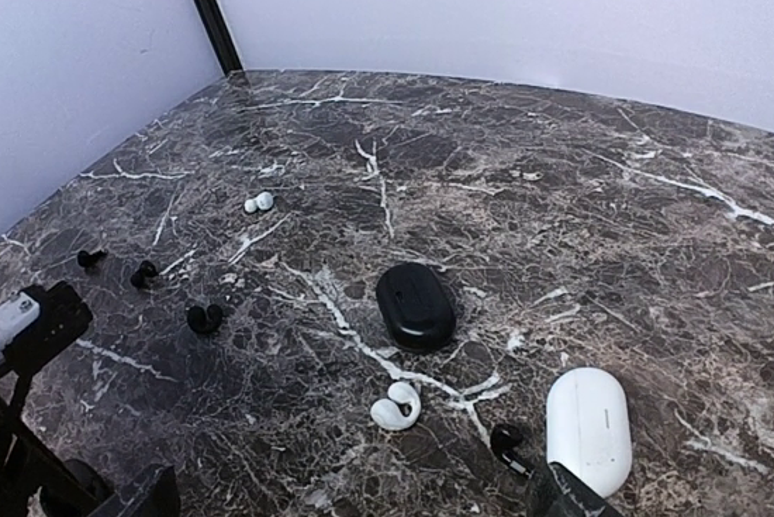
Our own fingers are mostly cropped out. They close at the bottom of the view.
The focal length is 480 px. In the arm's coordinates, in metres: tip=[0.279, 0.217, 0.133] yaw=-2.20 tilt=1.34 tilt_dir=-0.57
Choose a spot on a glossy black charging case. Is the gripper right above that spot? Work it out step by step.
Glossy black charging case: at (415, 309)
Going straight down, the gripper lands: below the picture
Gap right in the picture ≈ 0.011 m
Gap up in the picture ≈ 0.149 m
Picture right, in the arm's axes = (cos(yaw), sin(yaw)) = (cos(-2.20), sin(-2.20)) = (-0.589, -0.808)
Picture up, in the arm's axes = (-sin(yaw), cos(yaw)) = (0.808, -0.589)
Move = gap right × picture right + gap up × picture up = 0.011 × (-0.589, -0.808) + 0.149 × (0.808, -0.589) = (0.114, -0.097) m
New position = tip + move = (0.279, 0.217) + (0.114, -0.097) = (0.393, 0.120) m
Distance to move = √(0.114² + (-0.097)²) = 0.150 m
Lined up (within 0.02 m)? 0.150 ≥ 0.02, so no
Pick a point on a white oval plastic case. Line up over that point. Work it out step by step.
White oval plastic case: at (587, 426)
Going straight down, the gripper lands: below the picture
Gap right in the picture ≈ 0.081 m
Gap up in the picture ≈ 0.057 m
Picture right, in the arm's axes = (cos(yaw), sin(yaw)) = (cos(-2.20), sin(-2.20)) = (-0.589, -0.808)
Picture up, in the arm's axes = (-sin(yaw), cos(yaw)) = (0.808, -0.589)
Move = gap right × picture right + gap up × picture up = 0.081 × (-0.589, -0.808) + 0.057 × (0.808, -0.589) = (-0.002, -0.099) m
New position = tip + move = (0.279, 0.217) + (-0.002, -0.099) = (0.277, 0.118) m
Distance to move = √((-0.002)² + (-0.099)²) = 0.099 m
Lined up before moving (within 0.02 m)? 0.099 ≥ 0.02, so no
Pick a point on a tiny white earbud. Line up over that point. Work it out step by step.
Tiny white earbud: at (387, 414)
Going straight down, the gripper lands: below the picture
Gap right in the picture ≈ -0.011 m
Gap up in the picture ≈ 0.090 m
Picture right, in the arm's axes = (cos(yaw), sin(yaw)) = (cos(-2.20), sin(-2.20)) = (-0.589, -0.808)
Picture up, in the arm's axes = (-sin(yaw), cos(yaw)) = (0.808, -0.589)
Move = gap right × picture right + gap up × picture up = -0.011 × (-0.589, -0.808) + 0.090 × (0.808, -0.589) = (0.079, -0.044) m
New position = tip + move = (0.279, 0.217) + (0.079, -0.044) = (0.358, 0.173) m
Distance to move = √(0.079² + (-0.044)²) = 0.090 m
Lined up before moving (within 0.02 m)? 0.090 ≥ 0.02, so no
